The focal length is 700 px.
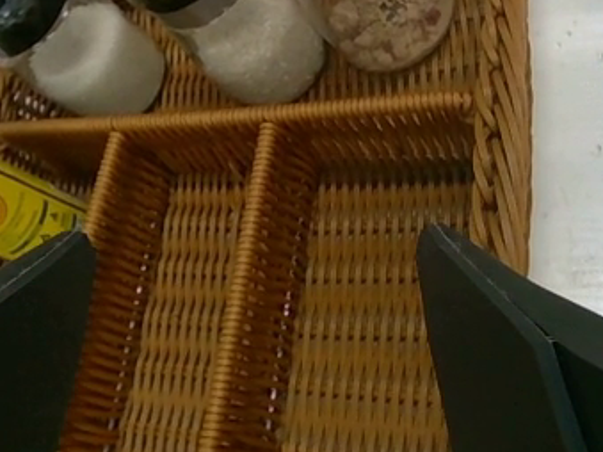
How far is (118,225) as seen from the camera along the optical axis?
0.33m

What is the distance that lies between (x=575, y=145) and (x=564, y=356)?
0.782 ft

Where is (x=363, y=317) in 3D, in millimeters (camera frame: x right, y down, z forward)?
(26, 38, 304)

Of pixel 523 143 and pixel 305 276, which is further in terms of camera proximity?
pixel 305 276

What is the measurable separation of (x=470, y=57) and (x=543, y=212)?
0.261 feet

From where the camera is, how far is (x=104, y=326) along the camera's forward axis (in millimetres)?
326

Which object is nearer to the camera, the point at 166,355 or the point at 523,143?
the point at 523,143

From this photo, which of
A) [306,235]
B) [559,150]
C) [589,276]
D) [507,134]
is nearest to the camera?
[507,134]

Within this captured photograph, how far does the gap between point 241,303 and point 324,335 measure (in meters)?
0.05

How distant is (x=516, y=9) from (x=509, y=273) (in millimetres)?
176

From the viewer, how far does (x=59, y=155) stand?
1.234 feet

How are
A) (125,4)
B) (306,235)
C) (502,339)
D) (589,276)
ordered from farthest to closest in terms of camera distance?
(125,4)
(306,235)
(589,276)
(502,339)

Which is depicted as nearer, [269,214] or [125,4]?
[269,214]

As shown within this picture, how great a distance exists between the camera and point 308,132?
29.9 cm

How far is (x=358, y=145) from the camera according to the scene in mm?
306

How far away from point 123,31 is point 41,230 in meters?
0.12

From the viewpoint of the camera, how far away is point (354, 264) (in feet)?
1.03

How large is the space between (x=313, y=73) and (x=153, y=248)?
0.392 ft

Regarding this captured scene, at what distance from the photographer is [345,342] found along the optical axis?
11.95 inches

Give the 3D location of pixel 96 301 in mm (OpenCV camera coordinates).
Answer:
(-93, 34, 321)

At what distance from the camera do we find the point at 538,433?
85 mm

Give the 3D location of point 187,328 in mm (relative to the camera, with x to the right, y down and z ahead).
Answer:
(-55, 48, 340)

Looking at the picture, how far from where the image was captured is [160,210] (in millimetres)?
361
